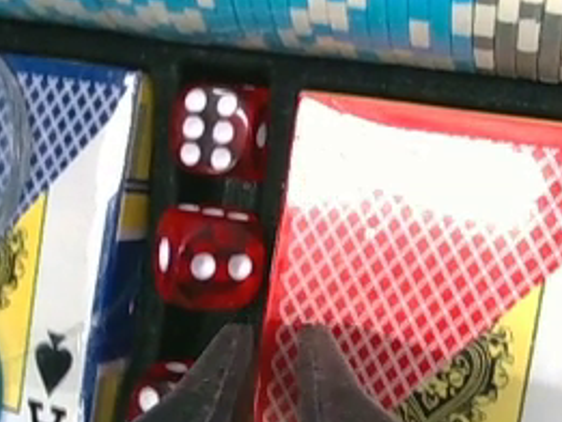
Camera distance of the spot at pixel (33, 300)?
172 mm
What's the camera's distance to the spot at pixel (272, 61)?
158 mm
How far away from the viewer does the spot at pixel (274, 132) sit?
160 mm
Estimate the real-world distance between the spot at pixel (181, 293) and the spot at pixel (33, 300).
33 mm
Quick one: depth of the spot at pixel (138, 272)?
174 mm
